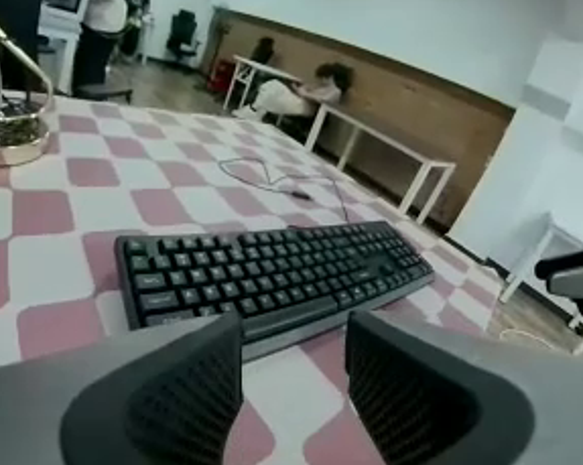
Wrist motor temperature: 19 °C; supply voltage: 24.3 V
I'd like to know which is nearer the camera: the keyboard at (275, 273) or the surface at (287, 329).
surface at (287, 329)
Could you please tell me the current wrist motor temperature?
The wrist motor temperature is 19 °C.
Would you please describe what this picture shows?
A gripper is positioned in front of a black keyboard on a pink and white checkered tablecloth, with white tables and a seated person in the background of the room.
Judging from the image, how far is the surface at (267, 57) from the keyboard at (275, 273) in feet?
14.7
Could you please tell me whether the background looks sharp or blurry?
Somewhat blurry
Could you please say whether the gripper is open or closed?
It is open
